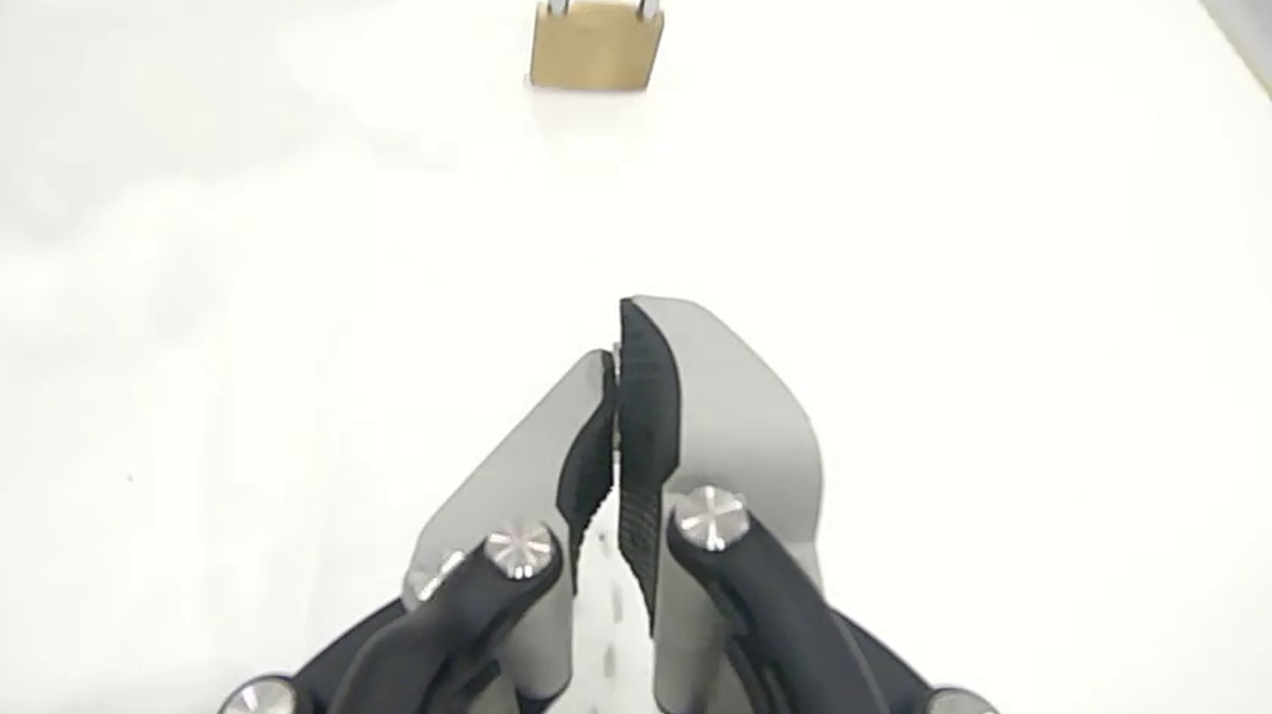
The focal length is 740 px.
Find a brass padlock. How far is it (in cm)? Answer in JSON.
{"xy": [581, 45], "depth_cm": 25.4}
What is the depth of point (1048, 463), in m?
0.226
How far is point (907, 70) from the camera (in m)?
0.303
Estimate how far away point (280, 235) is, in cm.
22.8
